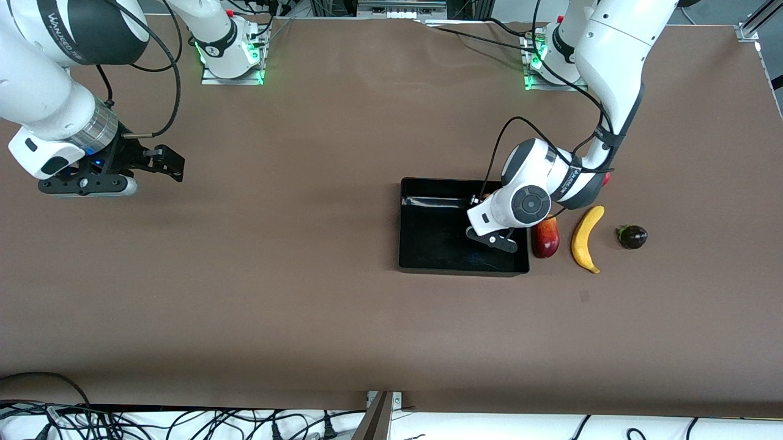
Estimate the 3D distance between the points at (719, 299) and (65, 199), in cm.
180.3
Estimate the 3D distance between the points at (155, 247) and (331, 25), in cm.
88.0
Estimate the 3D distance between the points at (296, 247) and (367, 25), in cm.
77.5
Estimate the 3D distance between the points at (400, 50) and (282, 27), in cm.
40.3
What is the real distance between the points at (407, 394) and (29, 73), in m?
0.89
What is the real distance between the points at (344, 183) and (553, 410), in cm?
79.3
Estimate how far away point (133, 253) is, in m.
1.08
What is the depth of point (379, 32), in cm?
131.0
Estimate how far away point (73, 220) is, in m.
1.11
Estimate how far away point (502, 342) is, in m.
1.01
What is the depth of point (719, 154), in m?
1.18
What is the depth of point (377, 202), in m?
1.13
